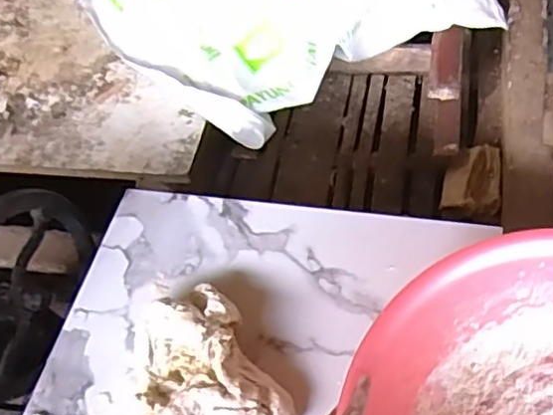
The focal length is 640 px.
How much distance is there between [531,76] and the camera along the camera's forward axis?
112.4cm

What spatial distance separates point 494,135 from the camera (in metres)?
1.25

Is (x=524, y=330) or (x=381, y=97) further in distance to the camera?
(x=381, y=97)

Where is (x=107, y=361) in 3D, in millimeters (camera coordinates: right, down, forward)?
(-185, 173, 744)

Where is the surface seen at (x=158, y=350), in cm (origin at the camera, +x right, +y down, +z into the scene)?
(-12.1, 15.1, 69.1)

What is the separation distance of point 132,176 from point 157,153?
0.06 metres

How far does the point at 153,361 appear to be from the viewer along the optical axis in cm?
68.7

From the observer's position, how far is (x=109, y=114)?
1.27m

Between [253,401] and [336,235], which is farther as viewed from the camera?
[336,235]

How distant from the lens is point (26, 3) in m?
1.49

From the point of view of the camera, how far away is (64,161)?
1.23 m

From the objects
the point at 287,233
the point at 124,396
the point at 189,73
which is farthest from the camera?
the point at 189,73

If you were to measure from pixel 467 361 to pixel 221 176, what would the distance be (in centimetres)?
81.0

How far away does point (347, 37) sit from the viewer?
44.48 inches

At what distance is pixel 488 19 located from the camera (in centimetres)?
114.4

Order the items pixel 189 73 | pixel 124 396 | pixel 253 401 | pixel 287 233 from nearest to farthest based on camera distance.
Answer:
1. pixel 253 401
2. pixel 124 396
3. pixel 287 233
4. pixel 189 73

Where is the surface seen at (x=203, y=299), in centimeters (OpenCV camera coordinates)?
(-7.8, 10.1, 71.4)

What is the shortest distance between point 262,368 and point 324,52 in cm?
63.2

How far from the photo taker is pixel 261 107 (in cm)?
112.6

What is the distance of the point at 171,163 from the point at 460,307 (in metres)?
0.69

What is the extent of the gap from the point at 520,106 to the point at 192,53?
60.1cm

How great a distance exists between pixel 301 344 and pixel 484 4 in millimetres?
780

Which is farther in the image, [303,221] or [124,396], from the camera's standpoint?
[303,221]
